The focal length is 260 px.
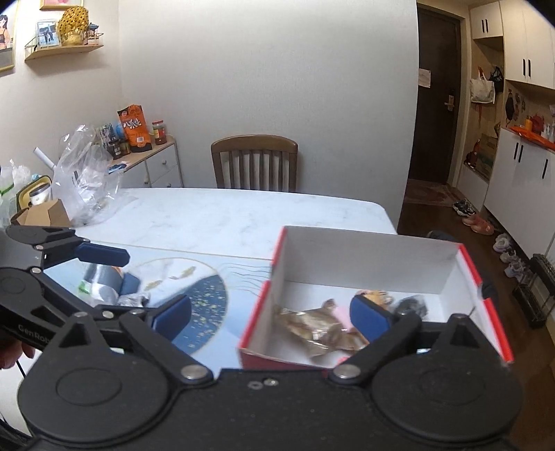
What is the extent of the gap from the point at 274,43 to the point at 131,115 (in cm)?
79.0

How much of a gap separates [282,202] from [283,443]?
2.118 ft

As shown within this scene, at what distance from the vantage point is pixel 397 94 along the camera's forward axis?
3.273 ft

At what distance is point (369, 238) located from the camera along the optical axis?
34.8 centimetres

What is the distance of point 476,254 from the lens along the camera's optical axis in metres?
1.57

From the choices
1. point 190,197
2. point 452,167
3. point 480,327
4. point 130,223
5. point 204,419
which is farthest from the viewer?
point 452,167

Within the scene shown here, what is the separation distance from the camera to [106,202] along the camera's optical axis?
0.71 meters

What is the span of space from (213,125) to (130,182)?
0.54m

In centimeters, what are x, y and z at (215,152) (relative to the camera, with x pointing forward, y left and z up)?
(126.7, 29.0, 43.9)

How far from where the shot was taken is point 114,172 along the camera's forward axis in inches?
30.30

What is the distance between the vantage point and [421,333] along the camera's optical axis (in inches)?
2.94

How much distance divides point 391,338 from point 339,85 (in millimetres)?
1258

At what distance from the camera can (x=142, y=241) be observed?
1.775 feet

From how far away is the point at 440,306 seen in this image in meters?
0.35

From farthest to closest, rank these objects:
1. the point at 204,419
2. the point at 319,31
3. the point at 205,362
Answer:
1. the point at 319,31
2. the point at 205,362
3. the point at 204,419

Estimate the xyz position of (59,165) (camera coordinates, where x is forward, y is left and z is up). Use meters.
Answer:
(0.526, 0.605, 0.204)

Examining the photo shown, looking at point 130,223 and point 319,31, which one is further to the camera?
point 319,31

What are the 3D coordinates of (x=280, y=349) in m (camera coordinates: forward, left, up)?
(0.311, -0.011, -0.145)

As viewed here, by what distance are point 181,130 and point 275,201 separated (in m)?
0.95

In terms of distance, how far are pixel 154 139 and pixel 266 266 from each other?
1.21m

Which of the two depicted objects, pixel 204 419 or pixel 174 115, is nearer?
pixel 204 419

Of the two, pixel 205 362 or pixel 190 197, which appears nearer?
pixel 205 362

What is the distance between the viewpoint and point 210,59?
105.4 cm
